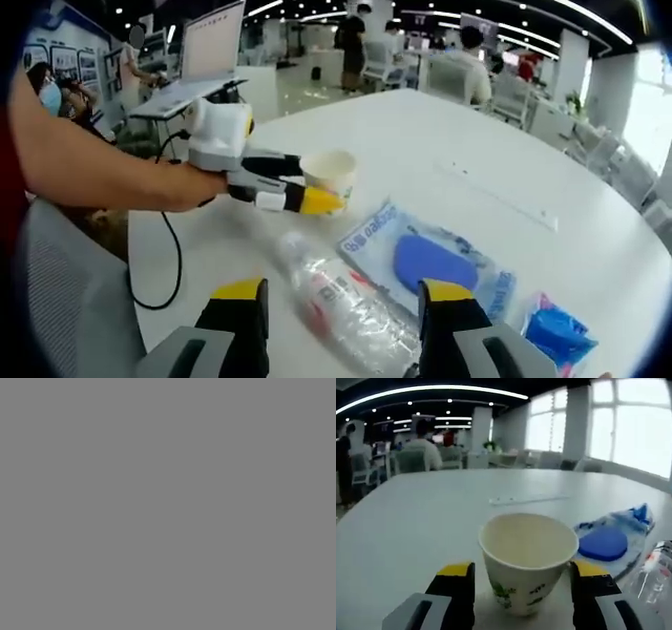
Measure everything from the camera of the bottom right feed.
[INFO] distance the worktop at x=412, y=526 to the paper cup at x=528, y=558: 229 millimeters
[INFO] point x=628, y=464 depth: 1680 millimeters
[INFO] point x=416, y=507 depth estimate: 317 millimeters
[INFO] the paper cup at x=528, y=558 camera depth: 125 millimeters
[INFO] range to the worktop at x=412, y=526: 239 millimeters
[INFO] true distance the thin white strip at x=527, y=499 to point x=555, y=431: 3497 millimeters
[INFO] nearer the camera, the thin white strip at x=527, y=499 or point x=492, y=538: point x=492, y=538
